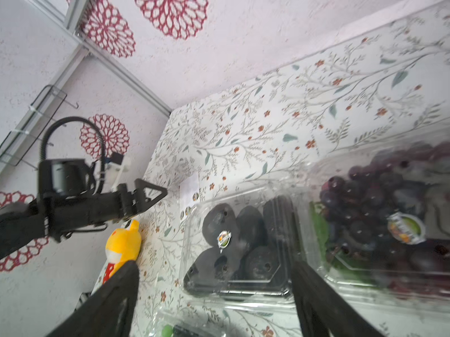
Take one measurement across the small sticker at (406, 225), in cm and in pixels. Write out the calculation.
Physical size ≈ 2.6 cm
Edges: (406, 213), (406, 243)
Size in pixels = 243 - 213 = 30 px
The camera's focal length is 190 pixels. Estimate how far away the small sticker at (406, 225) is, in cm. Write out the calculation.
Depth = focal length · physical size / size in pixels = 190 · 2.6 / 30 = 16.5 cm
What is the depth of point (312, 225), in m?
0.226
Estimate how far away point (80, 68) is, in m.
0.667
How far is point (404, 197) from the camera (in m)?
0.179
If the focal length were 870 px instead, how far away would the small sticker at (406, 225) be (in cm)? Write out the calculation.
Depth = focal length · physical size / size in pixels = 870 · 2.6 / 30 = 75.4 cm
